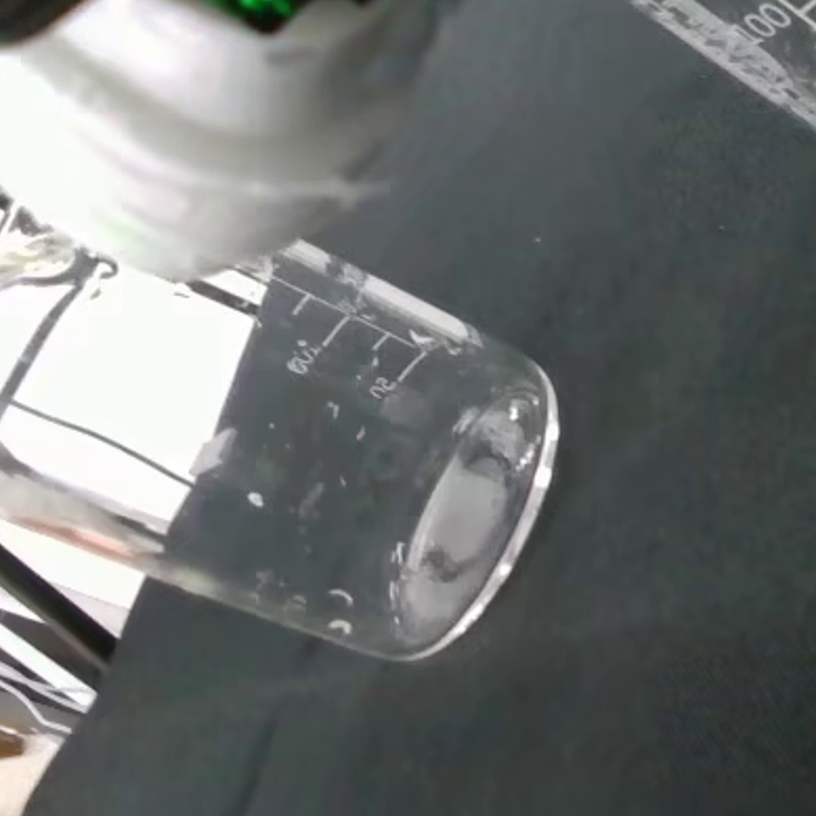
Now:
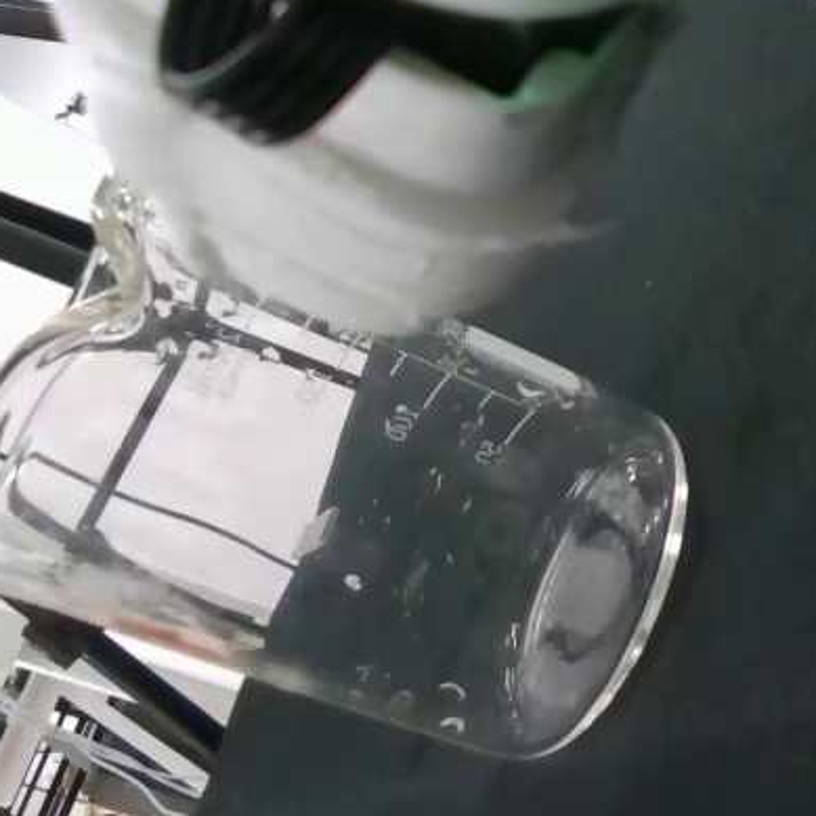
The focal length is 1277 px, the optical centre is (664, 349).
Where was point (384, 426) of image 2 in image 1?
[286, 359]
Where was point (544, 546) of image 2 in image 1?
[429, 475]
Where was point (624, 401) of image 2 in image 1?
[508, 350]
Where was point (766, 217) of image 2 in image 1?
[644, 191]
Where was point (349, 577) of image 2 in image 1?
[251, 495]
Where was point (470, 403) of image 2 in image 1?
[367, 344]
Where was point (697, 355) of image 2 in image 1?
[576, 311]
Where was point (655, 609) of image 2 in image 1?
[524, 533]
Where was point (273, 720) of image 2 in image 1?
[170, 627]
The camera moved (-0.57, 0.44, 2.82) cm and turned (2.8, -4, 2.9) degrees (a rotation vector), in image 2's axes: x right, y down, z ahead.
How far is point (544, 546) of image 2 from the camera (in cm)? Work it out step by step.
Match in image 1: (429, 475)
Lens distortion: small
With the camera's turn undone = (429, 475) rotated by (-2.8, 4, -2.9) degrees = (527, 546)
Shift in x = 527 - 544 = -17 px
Pixels from centre = 527 - 664 = -137 px
Depth = (focal length × move right - pixels from centre × move ahead) / shift = (1277 × (-0.57) - (-137) × 2.82) / (-17) = (-727.89 - (-386.34)) / (-17) = -341.55 / (-17) = 20.1 cm
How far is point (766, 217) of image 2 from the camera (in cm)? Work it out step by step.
Match in image 1: (644, 191)
Lens distortion: small
With the camera's turn undone = (644, 191) rotated by (-2.8, 4, -2.9) degrees = (727, 253)
Shift in x = 727 - 766 = -39 px
Pixels from centre = 727 - 664 = 63 px
Depth = (focal length × move right - pixels from centre × move ahead) / shift = (1277 × (-0.57) - 63 × 2.82) / (-39) = (-727.89 - 177.66) / (-39) = -905.55 / (-39) = 23.2 cm
